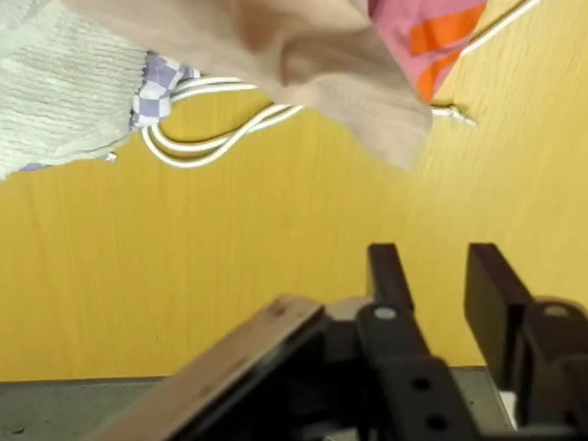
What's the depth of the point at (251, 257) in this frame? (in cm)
Approximately 62cm.

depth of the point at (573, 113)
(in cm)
Approximately 55cm.

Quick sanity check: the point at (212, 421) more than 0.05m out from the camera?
Yes.

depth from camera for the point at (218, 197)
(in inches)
Approximately 23in.

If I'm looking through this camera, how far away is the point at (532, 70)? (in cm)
Approximately 52cm.

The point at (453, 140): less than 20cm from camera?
No.

